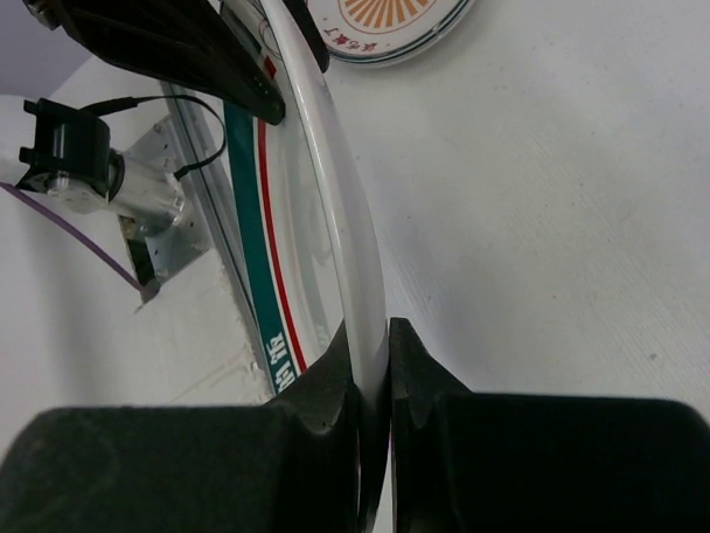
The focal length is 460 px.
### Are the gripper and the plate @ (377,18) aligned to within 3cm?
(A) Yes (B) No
B

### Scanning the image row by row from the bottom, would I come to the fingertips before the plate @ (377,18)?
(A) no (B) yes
B

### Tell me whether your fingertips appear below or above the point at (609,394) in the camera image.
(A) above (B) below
A

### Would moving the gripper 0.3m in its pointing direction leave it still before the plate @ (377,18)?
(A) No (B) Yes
B

